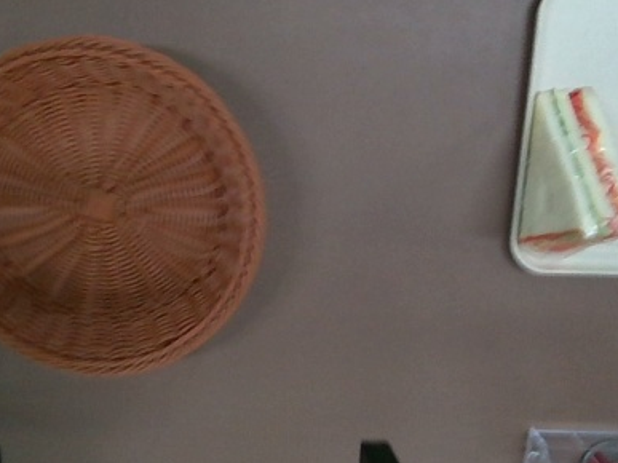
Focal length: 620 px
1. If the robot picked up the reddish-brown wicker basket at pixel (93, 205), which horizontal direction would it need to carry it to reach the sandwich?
right
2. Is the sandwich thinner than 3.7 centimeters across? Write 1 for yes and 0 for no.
0
